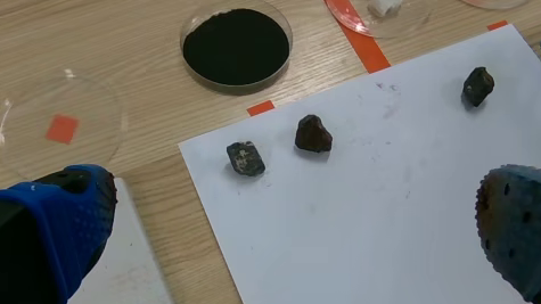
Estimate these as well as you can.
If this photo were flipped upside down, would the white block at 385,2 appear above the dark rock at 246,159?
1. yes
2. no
2
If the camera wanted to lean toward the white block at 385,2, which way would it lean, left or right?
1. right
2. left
1
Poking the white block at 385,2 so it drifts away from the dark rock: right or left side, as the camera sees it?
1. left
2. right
1
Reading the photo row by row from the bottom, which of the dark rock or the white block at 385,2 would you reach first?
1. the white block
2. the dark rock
2
